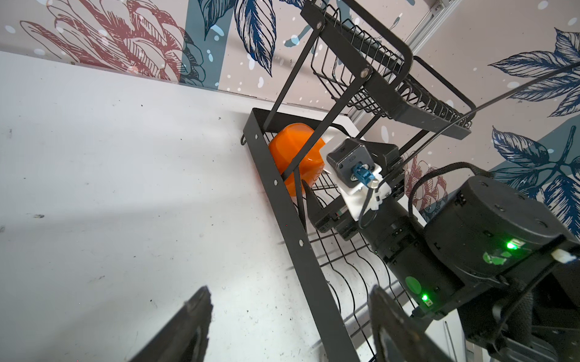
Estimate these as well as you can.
**Question:** How far apart, point to point, are pixel (444,19) and pixel (333,334) in cm? Reply in plain English.
**Answer:** The straight-line distance between pixel (444,19) and pixel (333,334) is 82.2 centimeters.

**Question:** what depth is pixel (203,310) at
Report lengths in cm. Reply in plain English.
**Answer:** The z-distance from the camera to pixel (203,310) is 8.9 centimeters.

**Question:** Is it pixel (191,330) or pixel (444,19) that's closer to the camera? Reply in plain English.
**Answer:** Depth-wise, of pixel (191,330) and pixel (444,19), the nearer is pixel (191,330).

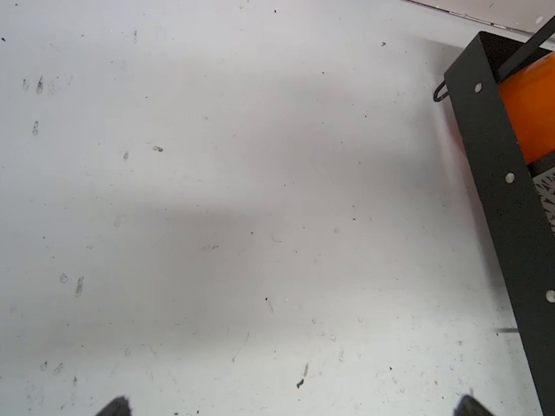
**Question:** How far apart, point to point, are pixel (384,312) and pixel (553,337) in cm? Reply in plain English.
**Answer:** The straight-line distance between pixel (384,312) and pixel (553,337) is 12.1 centimeters.

**Question:** what depth is pixel (125,320) at
Report lengths in cm. Reply in plain English.
**Answer:** The z-distance from the camera to pixel (125,320) is 21.7 centimeters.

**Question:** Is it pixel (219,389) or pixel (453,246) that's closer to the camera? Reply in plain English.
**Answer:** Depth-wise, of pixel (219,389) and pixel (453,246), the nearer is pixel (219,389).

